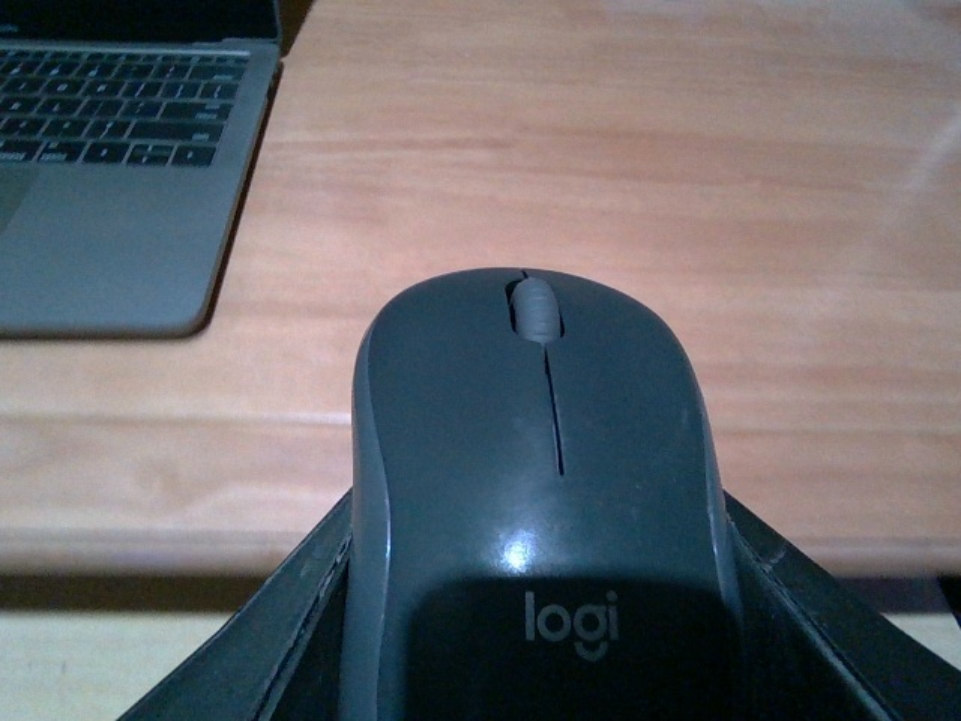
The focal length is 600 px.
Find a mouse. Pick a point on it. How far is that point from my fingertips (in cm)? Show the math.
Where the fingertips would meet: at (527, 502), depth ≈ 10.0 cm
Mouse: at (542, 571), depth ≈ 7.0 cm
Ahead = object depth - fingertip depth = 7.0 - 10.0 = -3.0 cm
Right of the fingertips ≈ -0.1 cm
Down from the fingertips ≈ 0.2 cm
Straight-line distance = sqrt(ahead^2 + right^2 + down^2) = sqrt((-3.0)^2 + (-0.1)^2 + 0.2^2) = 3.0 cm
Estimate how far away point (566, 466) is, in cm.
7.8
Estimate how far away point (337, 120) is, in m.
0.318
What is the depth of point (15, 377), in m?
0.210
